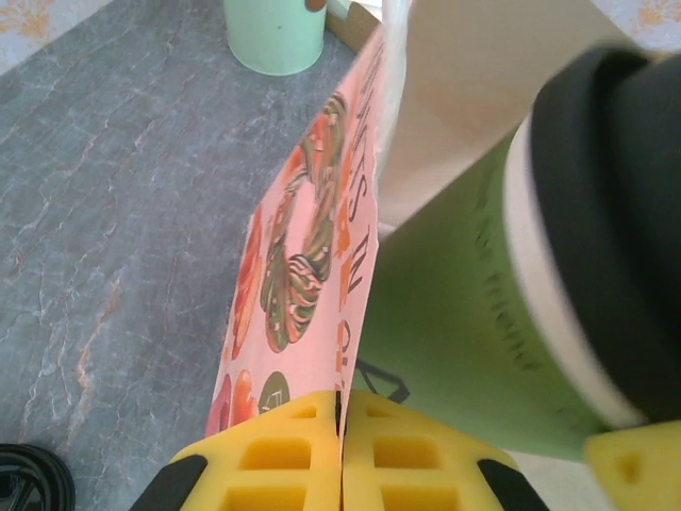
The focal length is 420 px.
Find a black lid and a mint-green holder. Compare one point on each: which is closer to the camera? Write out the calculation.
Black lid: at (607, 117), depth ≈ 6.9 cm
Mint-green holder: at (275, 36), depth ≈ 40.6 cm
Compare the depths: 6.9 < 40.6
Closer to the camera: black lid
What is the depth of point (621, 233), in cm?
5.8
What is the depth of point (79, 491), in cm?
30.4
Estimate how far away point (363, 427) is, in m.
0.07
